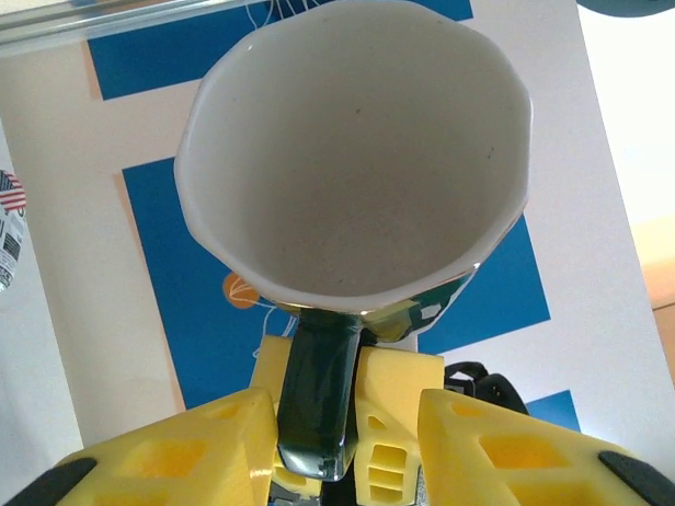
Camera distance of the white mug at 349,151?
14.6cm
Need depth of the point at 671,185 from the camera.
176.4cm
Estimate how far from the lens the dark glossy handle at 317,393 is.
10.0cm
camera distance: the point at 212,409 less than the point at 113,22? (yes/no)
yes
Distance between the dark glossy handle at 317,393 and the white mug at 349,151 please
8.2cm
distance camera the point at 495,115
10.0cm
